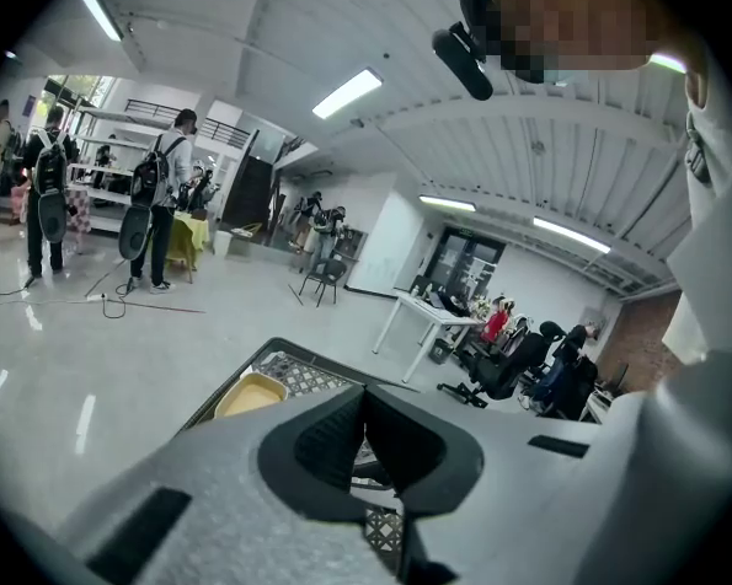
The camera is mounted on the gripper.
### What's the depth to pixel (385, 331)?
Around 202.1 centimeters.

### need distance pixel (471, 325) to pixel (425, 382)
Around 95.8 centimeters.

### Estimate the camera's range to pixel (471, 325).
Around 219.8 centimeters.

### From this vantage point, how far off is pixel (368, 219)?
Around 383.9 centimeters.

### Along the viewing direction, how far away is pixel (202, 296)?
Around 156.2 centimeters.

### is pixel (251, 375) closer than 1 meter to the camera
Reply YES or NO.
YES.

